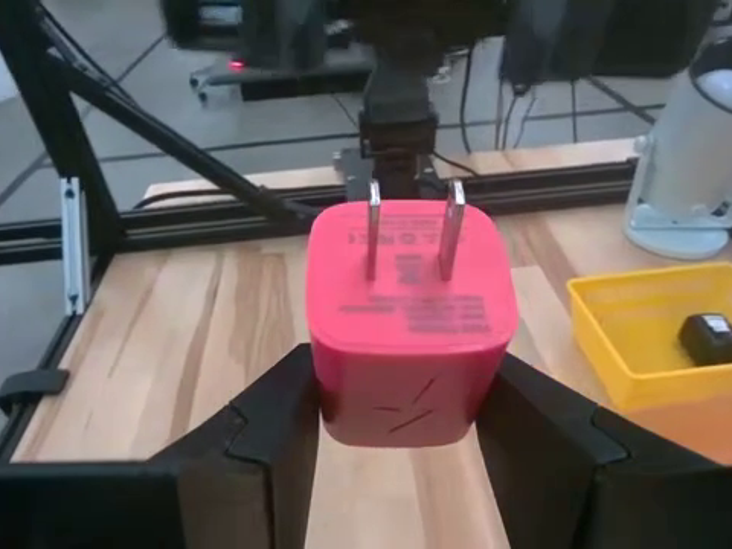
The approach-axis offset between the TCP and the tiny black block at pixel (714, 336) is 10.3 in.
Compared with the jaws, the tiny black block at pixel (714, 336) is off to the right.
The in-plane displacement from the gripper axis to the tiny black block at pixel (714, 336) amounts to 11.1 in right and 5.0 in down.
